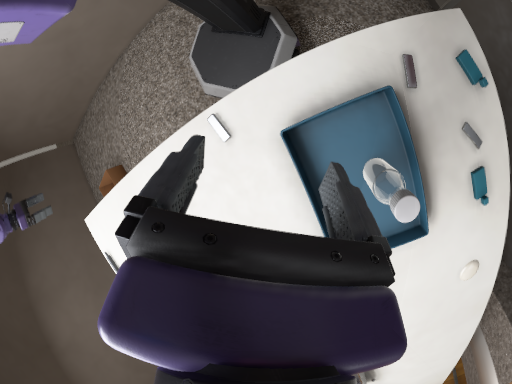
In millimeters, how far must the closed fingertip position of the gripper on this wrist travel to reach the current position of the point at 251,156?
163

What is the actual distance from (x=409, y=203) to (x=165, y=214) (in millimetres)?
173

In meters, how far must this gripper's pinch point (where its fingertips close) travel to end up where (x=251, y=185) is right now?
0.18

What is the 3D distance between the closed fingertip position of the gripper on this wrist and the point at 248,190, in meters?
0.18

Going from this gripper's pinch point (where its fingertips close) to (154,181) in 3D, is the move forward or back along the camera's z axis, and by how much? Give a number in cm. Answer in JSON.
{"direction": "back", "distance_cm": 6.1}

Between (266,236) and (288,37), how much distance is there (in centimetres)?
86.0

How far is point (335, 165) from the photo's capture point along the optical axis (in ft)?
0.47

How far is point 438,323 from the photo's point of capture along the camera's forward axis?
287mm

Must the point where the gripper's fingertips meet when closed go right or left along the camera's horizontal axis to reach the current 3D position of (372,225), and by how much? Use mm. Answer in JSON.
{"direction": "right", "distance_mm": 54}

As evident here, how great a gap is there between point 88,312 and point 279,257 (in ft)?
8.26

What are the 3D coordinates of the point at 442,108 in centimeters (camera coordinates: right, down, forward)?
(26.8, -12.0, 18.5)

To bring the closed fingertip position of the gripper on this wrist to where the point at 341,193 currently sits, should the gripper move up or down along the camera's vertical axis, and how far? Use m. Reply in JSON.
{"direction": "down", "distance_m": 0.023}

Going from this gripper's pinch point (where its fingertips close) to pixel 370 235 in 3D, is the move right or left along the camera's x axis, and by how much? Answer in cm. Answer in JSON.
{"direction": "right", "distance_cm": 4.9}

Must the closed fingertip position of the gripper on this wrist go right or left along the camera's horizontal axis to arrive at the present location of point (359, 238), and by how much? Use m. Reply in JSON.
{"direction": "right", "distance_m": 0.043}

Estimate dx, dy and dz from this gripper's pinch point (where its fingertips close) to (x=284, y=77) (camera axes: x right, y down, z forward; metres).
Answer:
(0.032, -0.140, 0.101)

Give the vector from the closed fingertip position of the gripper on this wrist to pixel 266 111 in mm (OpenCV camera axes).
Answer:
(7, -95, 127)

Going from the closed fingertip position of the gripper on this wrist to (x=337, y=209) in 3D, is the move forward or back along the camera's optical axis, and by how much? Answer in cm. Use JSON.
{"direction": "back", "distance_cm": 2.9}

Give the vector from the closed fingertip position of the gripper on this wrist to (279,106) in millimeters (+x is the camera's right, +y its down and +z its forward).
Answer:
(26, -100, 118)

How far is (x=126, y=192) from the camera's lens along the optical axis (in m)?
0.45

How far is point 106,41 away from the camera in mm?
900
